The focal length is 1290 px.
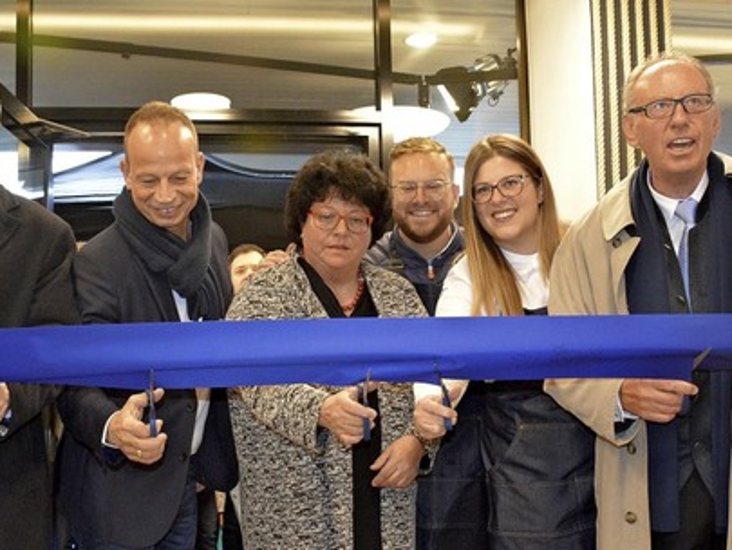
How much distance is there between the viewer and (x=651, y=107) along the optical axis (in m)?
2.90

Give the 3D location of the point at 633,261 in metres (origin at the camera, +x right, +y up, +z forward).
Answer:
(0.58, 0.03, 2.81)

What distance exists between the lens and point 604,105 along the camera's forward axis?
6.00m

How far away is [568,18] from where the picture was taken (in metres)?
6.28

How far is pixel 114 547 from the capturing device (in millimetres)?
2712

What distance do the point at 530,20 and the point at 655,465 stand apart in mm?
4421

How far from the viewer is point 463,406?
10.1ft

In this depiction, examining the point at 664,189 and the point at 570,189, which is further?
the point at 570,189

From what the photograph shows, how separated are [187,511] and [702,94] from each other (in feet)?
4.87

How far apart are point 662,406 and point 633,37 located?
12.8ft

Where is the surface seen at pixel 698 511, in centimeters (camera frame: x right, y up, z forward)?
(69, -49, 268)

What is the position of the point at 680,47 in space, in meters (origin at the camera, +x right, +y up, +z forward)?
(1.59, 1.15, 6.53)

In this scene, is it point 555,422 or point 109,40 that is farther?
point 109,40

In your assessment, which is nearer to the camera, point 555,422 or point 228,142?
point 555,422

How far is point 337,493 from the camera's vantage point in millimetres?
2820

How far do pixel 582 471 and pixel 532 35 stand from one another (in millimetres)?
4217

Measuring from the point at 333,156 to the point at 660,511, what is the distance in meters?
1.13

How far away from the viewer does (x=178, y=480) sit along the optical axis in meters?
2.77

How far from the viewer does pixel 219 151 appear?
6621mm

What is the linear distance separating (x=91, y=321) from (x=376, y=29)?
4.23 m

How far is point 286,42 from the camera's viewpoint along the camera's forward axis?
6.78 metres
